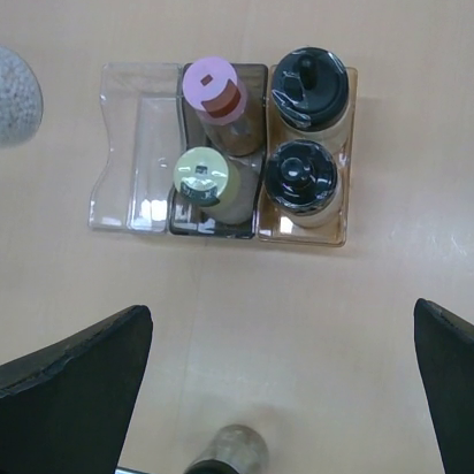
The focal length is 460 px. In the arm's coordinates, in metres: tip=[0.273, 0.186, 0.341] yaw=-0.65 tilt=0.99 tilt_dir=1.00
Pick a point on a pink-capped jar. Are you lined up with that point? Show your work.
Pink-capped jar: at (231, 119)
Where the gripper would land if it went straight down: (331, 308)
Error right in the image ≈ -0.077 m
Error up in the image ≈ 0.160 m
Image right, in the arm's axes = (cos(yaw), sin(yaw)) = (cos(-0.65), sin(-0.65)) = (0.796, -0.605)
Image up, in the arm's axes = (-sin(yaw), cos(yaw)) = (0.605, 0.796)
Move = error right * image right + error up * image up = -0.077 * (0.796, -0.605) + 0.160 * (0.605, 0.796) = (0.036, 0.174) m
New position = tip + move = (0.273, 0.186) + (0.036, 0.174) = (0.309, 0.360) m
Length of the move = sqrt(0.036^2 + 0.174^2) = 0.178 m
Lined up (within 0.02 m)? 0.178 >= 0.02, so no
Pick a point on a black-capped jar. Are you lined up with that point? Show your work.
Black-capped jar: at (303, 185)
Where the gripper would land if it went straight down: (331, 308)
Error right in the image ≈ -0.013 m
Error up in the image ≈ 0.092 m
Image right, in the arm's axes = (cos(yaw), sin(yaw)) = (cos(-0.65), sin(-0.65)) = (0.796, -0.605)
Image up, in the arm's axes = (-sin(yaw), cos(yaw)) = (0.605, 0.796)
Move = error right * image right + error up * image up = -0.013 * (0.796, -0.605) + 0.092 * (0.605, 0.796) = (0.045, 0.081) m
New position = tip + move = (0.273, 0.186) + (0.045, 0.081) = (0.318, 0.267) m
Length of the move = sqrt(0.045^2 + 0.081^2) = 0.093 m
Lined up (within 0.02 m)? 0.093 >= 0.02, so no
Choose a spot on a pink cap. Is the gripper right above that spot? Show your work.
Pink cap: at (214, 90)
Where the gripper would land if it went straight down: (331, 308)
Error right in the image ≈ -0.085 m
Error up in the image ≈ 0.176 m
Image right, in the arm's axes = (cos(yaw), sin(yaw)) = (cos(-0.65), sin(-0.65)) = (0.796, -0.605)
Image up, in the arm's axes = (-sin(yaw), cos(yaw)) = (0.605, 0.796)
Move = error right * image right + error up * image up = -0.085 * (0.796, -0.605) + 0.176 * (0.605, 0.796) = (0.039, 0.192) m
New position = tip + move = (0.273, 0.186) + (0.039, 0.192) = (0.312, 0.378) m
Length of the move = sqrt(0.039^2 + 0.192^2) = 0.196 m
Lined up (within 0.02 m)? 0.196 >= 0.02, so no
